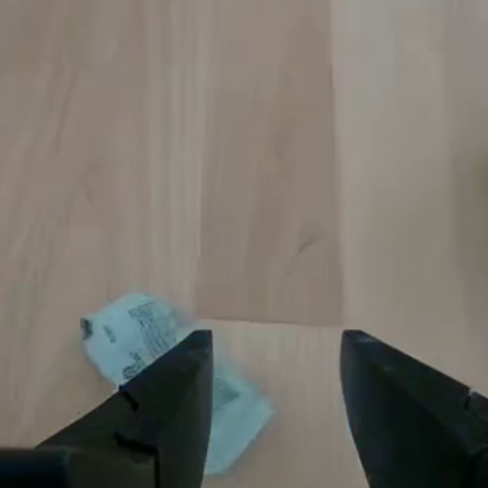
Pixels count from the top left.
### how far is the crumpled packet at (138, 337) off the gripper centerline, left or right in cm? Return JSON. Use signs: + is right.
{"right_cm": -3.6}

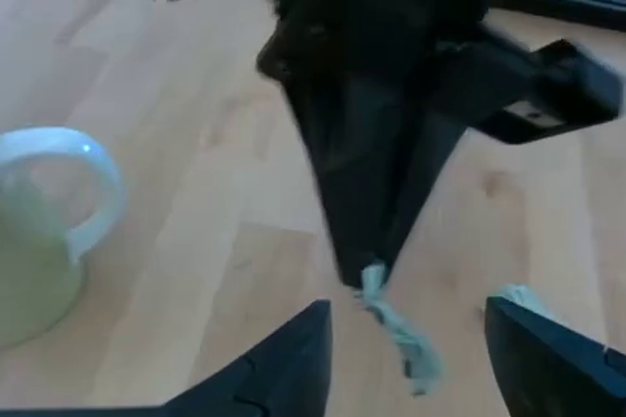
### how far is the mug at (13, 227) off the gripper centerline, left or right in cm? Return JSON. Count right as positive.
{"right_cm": -15.6}

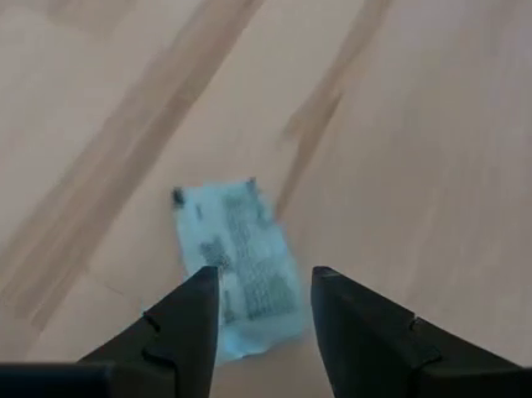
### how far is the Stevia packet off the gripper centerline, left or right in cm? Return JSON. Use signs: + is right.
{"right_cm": -0.6}

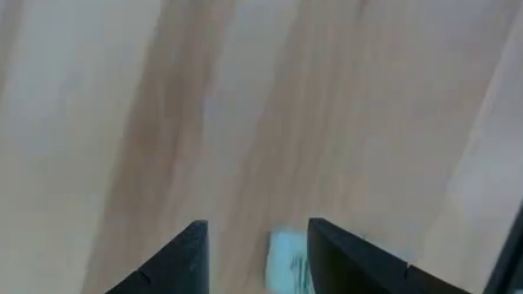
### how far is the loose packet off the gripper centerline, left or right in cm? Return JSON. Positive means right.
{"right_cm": 1.7}

